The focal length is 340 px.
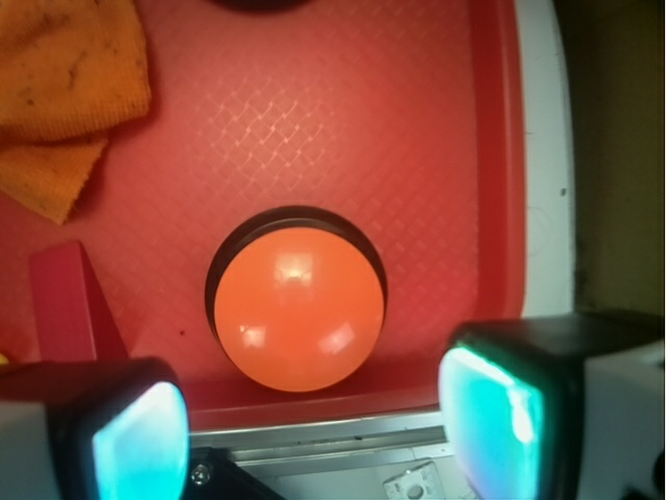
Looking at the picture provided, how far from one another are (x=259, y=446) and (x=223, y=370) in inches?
1.69

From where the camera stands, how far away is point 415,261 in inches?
6.94

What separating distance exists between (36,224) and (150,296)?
6.6 centimetres

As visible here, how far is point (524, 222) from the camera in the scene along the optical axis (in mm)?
166

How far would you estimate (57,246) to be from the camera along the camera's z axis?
0.157 meters

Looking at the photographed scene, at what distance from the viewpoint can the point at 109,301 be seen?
165mm

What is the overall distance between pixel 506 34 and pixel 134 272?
21.3 cm

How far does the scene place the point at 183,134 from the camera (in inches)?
6.29

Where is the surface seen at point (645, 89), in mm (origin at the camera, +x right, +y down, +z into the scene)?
(161, -81, 145)

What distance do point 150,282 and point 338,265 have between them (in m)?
0.096

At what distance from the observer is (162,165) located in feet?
0.526

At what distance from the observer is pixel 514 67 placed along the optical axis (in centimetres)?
15.7

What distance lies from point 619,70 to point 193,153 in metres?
0.219

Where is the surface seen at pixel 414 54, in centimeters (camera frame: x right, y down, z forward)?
(4.9, -10.0, 16.6)

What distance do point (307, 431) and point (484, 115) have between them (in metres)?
0.183

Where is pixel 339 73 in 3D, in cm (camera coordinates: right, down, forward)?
(1.1, -8.8, 16.4)

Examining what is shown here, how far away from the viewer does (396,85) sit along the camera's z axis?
167 mm

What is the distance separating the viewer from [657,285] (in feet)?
0.502
